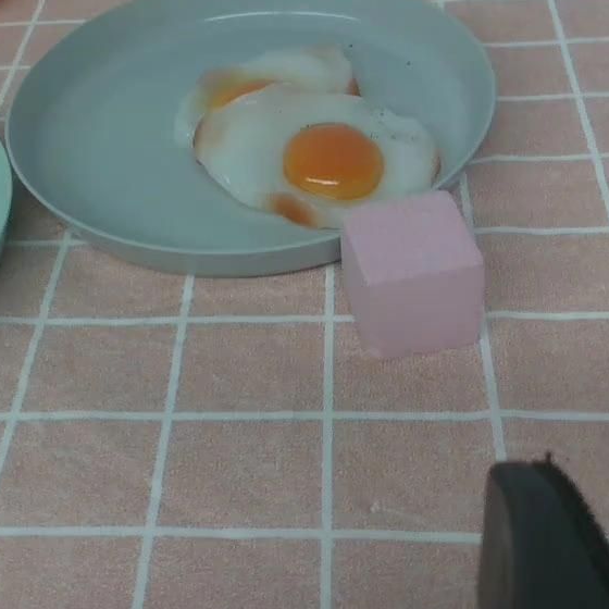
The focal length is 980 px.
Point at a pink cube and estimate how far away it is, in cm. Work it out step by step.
Location: (413, 260)
Endpoints: (401, 200), (426, 352)
Apparent size = sqrt((426 - 401)**2 + (352 - 200)**2) = 154 px
Physical size ~ 4.6 cm
Distance = focal length * physical size / apparent size = 980 * 4.6 / 154 = 29.3 cm
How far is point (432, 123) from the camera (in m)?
0.381
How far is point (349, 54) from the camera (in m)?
0.422
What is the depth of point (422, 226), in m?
0.292
